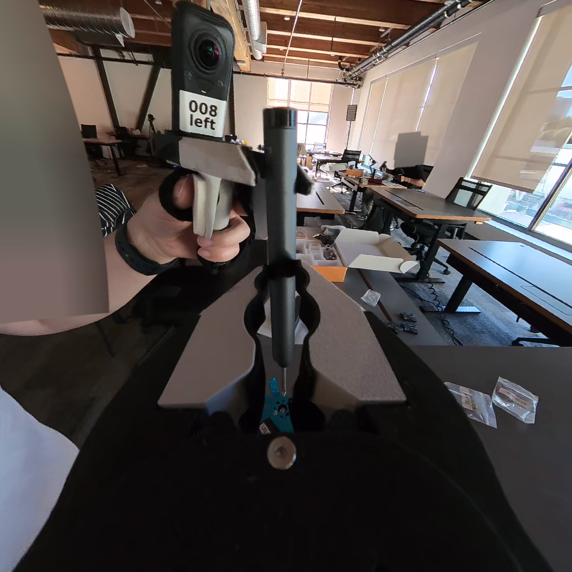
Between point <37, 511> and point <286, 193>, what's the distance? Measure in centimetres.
Approximately 35 centimetres.
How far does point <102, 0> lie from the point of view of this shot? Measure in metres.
Approximately 4.20 metres.
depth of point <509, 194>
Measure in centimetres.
Approximately 362 centimetres.
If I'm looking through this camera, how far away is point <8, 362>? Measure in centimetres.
Approximately 148 centimetres.
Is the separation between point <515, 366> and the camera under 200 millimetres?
No.
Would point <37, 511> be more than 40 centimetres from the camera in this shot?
No.
